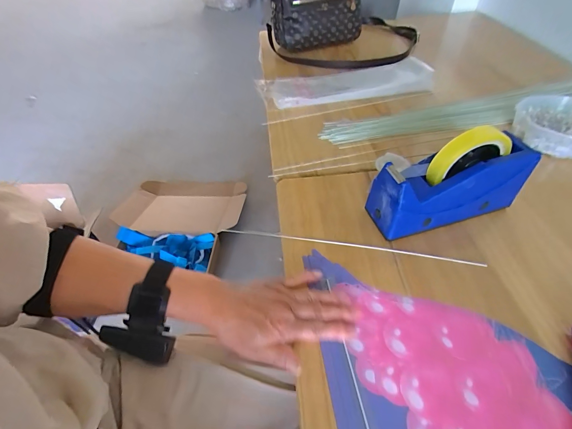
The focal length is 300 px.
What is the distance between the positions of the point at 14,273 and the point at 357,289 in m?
0.33

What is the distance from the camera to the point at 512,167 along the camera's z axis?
0.38 m

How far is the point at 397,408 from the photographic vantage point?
292 mm

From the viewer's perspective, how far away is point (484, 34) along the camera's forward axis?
916 mm

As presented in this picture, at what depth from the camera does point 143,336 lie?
11.96 inches

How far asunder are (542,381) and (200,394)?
0.34 metres

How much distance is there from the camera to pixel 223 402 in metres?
0.31

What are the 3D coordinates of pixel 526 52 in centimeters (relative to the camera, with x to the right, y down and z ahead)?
(61.0, -40.9, 76.2)

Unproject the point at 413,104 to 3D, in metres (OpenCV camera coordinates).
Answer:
(0.282, -0.245, 0.666)

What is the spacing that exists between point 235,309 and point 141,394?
4.70 inches

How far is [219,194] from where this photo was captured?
123.4 cm

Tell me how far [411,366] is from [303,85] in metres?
0.61

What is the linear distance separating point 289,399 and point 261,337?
0.07 meters

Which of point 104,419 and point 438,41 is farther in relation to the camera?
point 438,41

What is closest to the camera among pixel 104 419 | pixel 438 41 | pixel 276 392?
pixel 104 419

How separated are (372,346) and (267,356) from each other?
0.12 meters

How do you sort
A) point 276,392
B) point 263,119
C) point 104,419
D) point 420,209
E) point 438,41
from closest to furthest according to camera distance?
point 104,419
point 276,392
point 420,209
point 438,41
point 263,119

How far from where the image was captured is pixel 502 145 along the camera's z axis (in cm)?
36.9

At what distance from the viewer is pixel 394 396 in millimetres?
299

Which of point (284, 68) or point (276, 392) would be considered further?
point (284, 68)

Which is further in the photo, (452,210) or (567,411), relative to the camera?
(452,210)

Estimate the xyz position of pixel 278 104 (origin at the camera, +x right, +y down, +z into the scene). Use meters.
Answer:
(-0.018, -0.253, 0.691)

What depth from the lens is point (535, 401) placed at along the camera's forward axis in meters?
0.29
